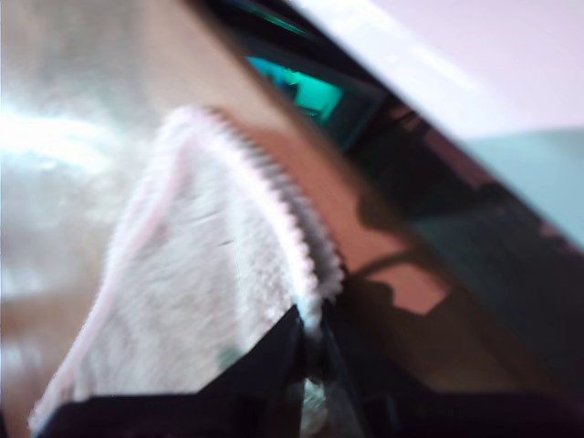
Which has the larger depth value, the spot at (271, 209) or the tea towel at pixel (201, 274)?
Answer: The tea towel at pixel (201, 274)
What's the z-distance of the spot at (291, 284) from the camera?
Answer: 0.14 m
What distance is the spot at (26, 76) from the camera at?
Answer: 0.32 m
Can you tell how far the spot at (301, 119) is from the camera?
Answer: 0.15 m
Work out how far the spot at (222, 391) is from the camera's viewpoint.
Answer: 0.08 m
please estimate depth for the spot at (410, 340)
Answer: 0.13 m
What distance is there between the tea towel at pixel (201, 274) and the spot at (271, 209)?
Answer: 0.06 m
